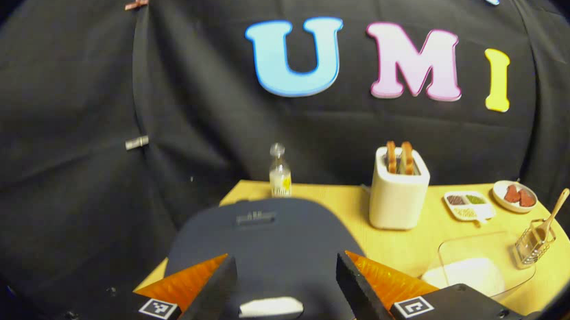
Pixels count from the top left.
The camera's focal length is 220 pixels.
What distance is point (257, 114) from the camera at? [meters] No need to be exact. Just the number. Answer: 0.74
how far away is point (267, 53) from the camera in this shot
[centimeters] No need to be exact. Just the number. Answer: 66
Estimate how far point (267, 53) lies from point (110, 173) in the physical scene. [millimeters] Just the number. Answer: 741
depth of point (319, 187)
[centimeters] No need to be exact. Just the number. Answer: 72
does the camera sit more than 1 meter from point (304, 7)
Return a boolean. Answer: false
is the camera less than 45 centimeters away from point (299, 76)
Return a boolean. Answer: false
